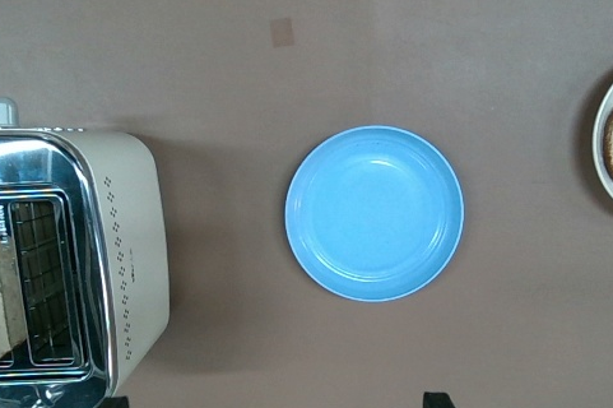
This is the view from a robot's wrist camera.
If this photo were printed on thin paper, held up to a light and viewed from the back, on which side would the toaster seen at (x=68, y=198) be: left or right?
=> right
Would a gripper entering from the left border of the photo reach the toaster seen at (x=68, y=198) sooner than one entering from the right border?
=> yes
